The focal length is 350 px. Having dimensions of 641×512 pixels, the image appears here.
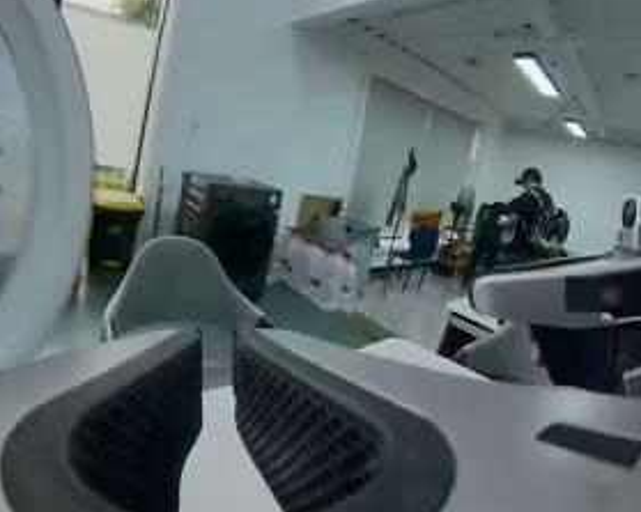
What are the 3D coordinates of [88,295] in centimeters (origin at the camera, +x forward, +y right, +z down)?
(228.4, -167.2, 37.8)

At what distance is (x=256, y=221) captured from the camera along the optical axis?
2734mm

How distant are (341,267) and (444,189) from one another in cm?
397.2

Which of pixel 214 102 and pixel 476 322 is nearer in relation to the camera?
pixel 476 322

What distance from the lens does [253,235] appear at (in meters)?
2.775

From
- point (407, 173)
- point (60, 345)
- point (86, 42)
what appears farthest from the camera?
point (407, 173)

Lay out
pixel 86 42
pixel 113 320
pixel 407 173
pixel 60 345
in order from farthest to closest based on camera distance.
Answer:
pixel 407 173 > pixel 86 42 > pixel 60 345 > pixel 113 320

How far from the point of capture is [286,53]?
3.407 meters

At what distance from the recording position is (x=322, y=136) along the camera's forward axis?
412.9cm

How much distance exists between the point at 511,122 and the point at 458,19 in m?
4.479

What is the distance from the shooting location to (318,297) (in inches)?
135.57

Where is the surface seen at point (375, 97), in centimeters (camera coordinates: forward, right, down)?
(462.3, 84.6, -213.4)

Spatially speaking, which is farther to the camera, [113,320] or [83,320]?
[83,320]

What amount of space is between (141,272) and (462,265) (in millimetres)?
6308

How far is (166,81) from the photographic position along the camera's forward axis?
2.726 m

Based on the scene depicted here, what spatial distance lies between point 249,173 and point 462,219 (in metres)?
4.665

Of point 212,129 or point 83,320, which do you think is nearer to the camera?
point 83,320

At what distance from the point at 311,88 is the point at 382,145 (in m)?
1.621

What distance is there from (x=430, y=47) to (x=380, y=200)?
7.525ft

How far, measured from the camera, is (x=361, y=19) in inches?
141.98

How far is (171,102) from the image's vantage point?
2834 millimetres

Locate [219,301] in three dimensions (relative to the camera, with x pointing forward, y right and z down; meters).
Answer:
(1.310, -0.369, 0.183)

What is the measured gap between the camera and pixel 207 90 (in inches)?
118.80
